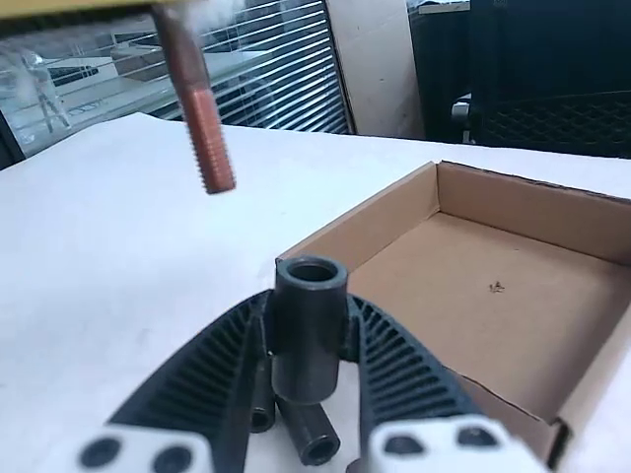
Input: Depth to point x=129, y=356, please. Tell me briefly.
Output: From the lens, point x=129, y=356 is about 25.6 cm away.
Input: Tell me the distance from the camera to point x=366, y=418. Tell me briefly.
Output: The camera's distance to point x=366, y=418 comes out to 8.3 cm.
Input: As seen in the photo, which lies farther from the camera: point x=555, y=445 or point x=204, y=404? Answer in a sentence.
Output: When point x=555, y=445 and point x=204, y=404 are compared by camera distance, the farther is point x=555, y=445.
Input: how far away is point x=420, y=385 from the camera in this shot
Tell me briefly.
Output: From the lens, point x=420, y=385 is about 9.1 cm away.
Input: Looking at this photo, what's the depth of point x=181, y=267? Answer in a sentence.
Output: Relative to the camera, point x=181, y=267 sits at a depth of 32.4 cm.
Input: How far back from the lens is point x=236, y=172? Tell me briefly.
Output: The distance from the camera to point x=236, y=172 is 45.5 cm.
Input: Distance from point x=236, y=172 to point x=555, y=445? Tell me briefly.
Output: The distance of point x=555, y=445 from point x=236, y=172 is about 37.2 cm.
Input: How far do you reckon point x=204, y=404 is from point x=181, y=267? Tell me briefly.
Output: Straight-line distance, point x=204, y=404 to point x=181, y=267: 25.1 cm.
